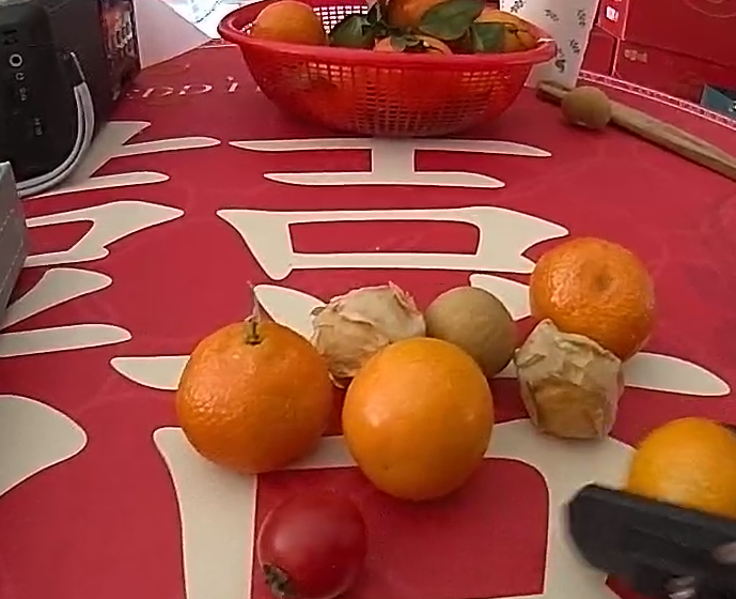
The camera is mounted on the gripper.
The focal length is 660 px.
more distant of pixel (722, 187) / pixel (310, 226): pixel (722, 187)
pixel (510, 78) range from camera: 29.6 cm
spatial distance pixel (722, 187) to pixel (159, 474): 31.6 cm
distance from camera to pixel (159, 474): 14.8 cm
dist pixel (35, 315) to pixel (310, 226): 10.3 cm
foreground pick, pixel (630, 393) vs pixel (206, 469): pixel (206, 469)
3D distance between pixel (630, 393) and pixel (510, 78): 17.4 cm
